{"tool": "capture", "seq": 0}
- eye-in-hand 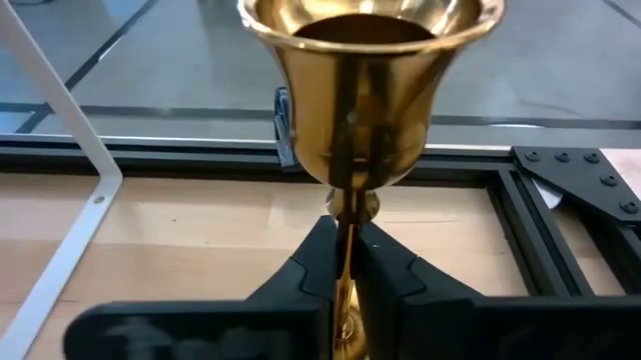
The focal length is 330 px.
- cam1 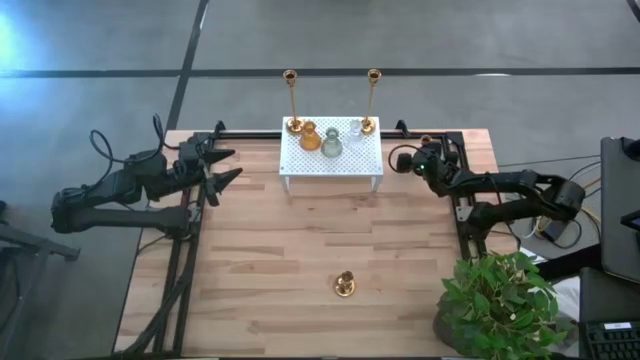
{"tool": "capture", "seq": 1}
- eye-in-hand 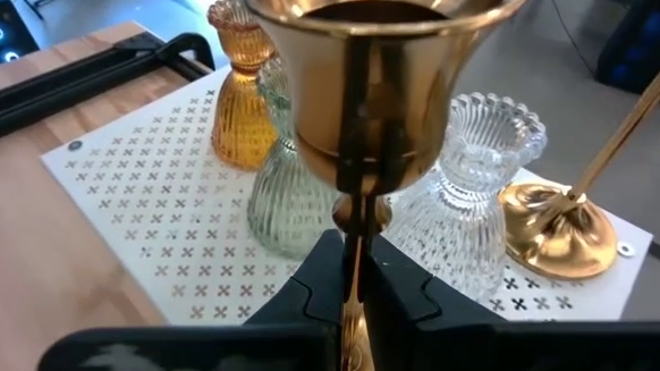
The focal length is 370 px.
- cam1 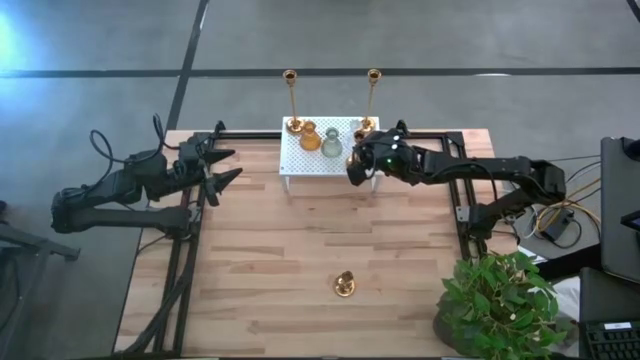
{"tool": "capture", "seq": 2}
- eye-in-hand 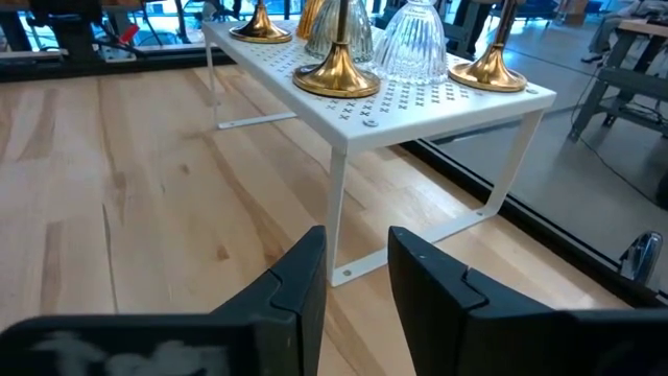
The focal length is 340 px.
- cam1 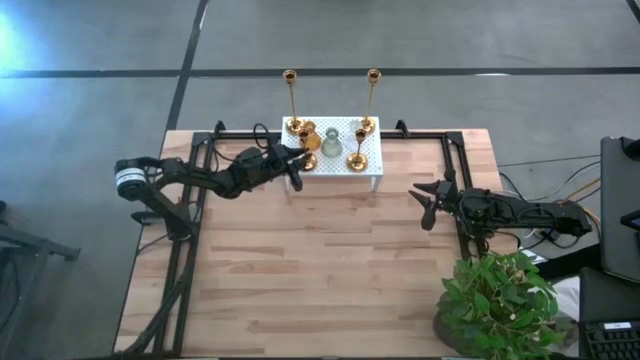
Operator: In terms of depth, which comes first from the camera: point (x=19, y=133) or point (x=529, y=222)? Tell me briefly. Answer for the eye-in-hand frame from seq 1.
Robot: I'd say point (x=529, y=222).
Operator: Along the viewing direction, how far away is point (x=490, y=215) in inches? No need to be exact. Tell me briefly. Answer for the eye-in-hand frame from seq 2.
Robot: Approximately 14 in.
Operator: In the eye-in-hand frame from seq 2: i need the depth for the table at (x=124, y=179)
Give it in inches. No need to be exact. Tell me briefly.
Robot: The camera is 14 in from the table at (x=124, y=179).
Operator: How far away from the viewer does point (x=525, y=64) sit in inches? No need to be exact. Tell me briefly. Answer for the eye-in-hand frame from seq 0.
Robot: The camera is 73 in from point (x=525, y=64).
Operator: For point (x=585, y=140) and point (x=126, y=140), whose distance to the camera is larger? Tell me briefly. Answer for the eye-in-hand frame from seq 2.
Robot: Point (x=585, y=140), it's more distant.
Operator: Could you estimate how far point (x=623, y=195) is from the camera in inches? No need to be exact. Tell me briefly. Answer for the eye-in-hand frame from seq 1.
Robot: Roughly 59 in.
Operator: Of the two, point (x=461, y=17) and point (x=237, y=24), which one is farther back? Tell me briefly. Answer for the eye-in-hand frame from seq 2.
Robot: Point (x=461, y=17) is further.
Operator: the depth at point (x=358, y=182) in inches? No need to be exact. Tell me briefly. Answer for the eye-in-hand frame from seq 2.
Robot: 16 in or so.
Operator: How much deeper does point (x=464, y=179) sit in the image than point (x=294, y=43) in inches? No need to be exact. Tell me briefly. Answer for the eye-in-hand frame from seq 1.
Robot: Depth difference is 3 in.
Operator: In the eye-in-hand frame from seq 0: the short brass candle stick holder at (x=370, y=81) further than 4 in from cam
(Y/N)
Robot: N
